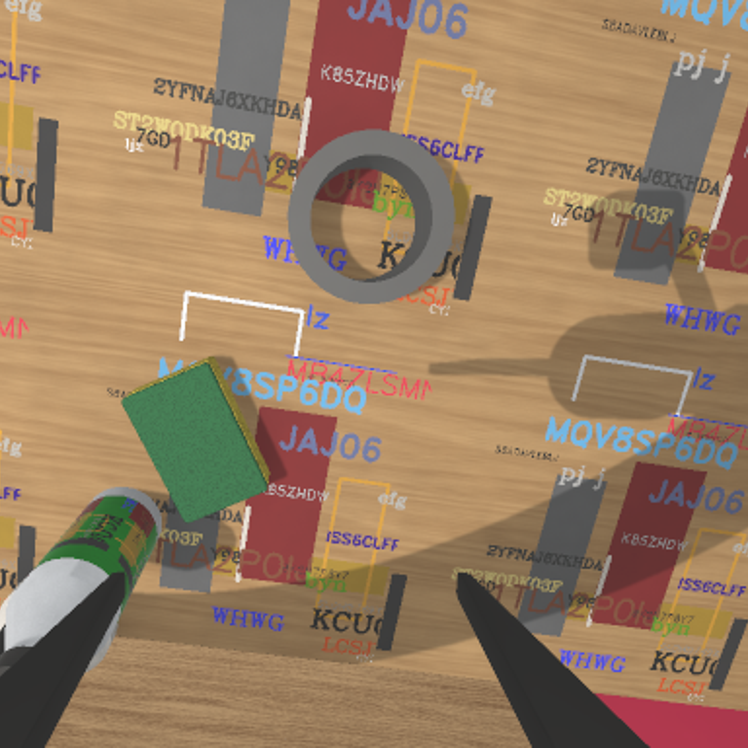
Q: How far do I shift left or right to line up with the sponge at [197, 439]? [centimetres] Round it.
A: left by 7 cm
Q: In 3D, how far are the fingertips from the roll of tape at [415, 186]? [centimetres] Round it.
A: around 28 cm
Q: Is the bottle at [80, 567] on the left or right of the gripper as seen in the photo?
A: left
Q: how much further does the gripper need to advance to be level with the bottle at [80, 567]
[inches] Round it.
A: around 6 in
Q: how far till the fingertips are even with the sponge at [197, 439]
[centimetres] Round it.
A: around 24 cm
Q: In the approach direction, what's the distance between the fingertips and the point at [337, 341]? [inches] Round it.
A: around 11 in
